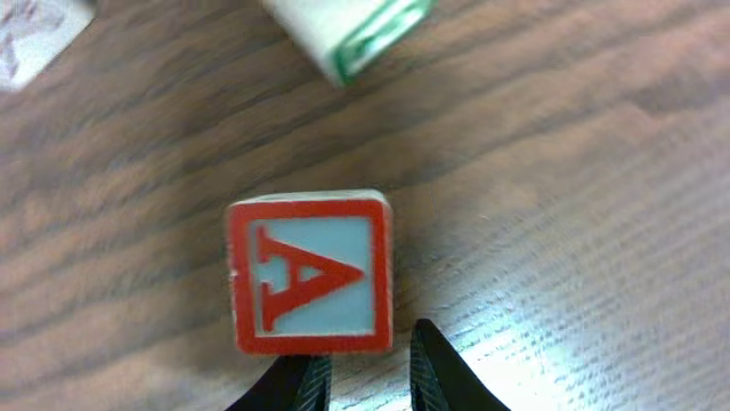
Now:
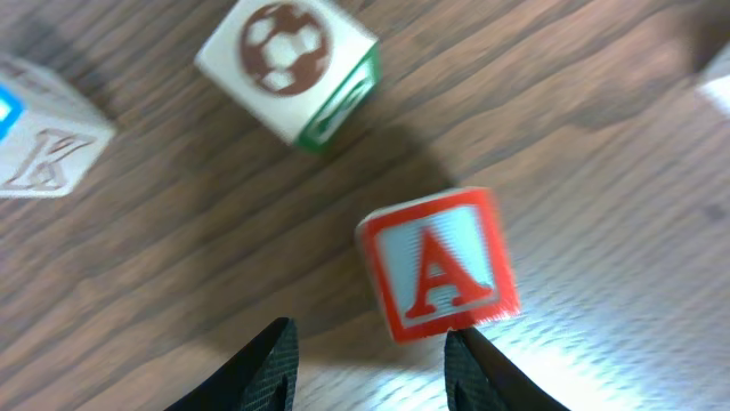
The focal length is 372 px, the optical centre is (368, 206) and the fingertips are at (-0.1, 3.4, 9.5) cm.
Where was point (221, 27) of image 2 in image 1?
out of view
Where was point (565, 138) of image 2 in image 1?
[624, 118]
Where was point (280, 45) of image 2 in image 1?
out of view
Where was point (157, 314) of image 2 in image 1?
[121, 249]
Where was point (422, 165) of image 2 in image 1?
[461, 121]
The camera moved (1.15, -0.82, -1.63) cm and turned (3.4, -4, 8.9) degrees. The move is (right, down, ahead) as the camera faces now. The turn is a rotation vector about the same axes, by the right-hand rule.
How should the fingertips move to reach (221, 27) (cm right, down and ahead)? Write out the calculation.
In image 1: out of view, so can't triangulate
Depth ≈ 8.4 cm
Right of the camera = (x - centre x) * depth / focal length = (221 - 368) * 8.4 / 372 = -3.3 cm
Down from the camera = (y - centre y) * depth / focal length = (27 - 206) * 8.4 / 372 = -4.0 cm
Offset = (right, down, depth) - fingertips = (-3.3, -4.0, 8.4) - (-0.1, 3.4, 9.5) = (-3.2, -7.4, -1.1) cm
Between the fingers? no
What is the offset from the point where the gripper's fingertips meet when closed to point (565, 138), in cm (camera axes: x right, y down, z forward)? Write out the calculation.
In image 1: (624, 118)
Lens distortion: small
Without the rotation = (624, 118) rotated by (-3.4, 4, -8.9) degrees = (644, 95)
Shift in x = 644 - 565 = 79 px
Pixels from centre = 644 - 368 = 276 px
Depth = (focal length * move right - pixels from centre * move ahead) / shift = (372 * 1.15 - 276 * (-1.63)) / 79 = (427.8 - (-449.88)) / 79 = 877.68 / 79 = 11.1 cm
Right of the camera = (x - centre x) * depth / focal length = (565 - 368) * 11.1 / 372 = 5.9 cm
Down from the camera = (y - centre y) * depth / focal length = (138 - 206) * 11.1 / 372 = -2.0 cm
Offset = (right, down, depth) - fingertips = (5.9, -2.0, 11.1) - (-0.1, 3.4, 9.5) = (6.0, -5.4, 1.6) cm
Between the fingers? no
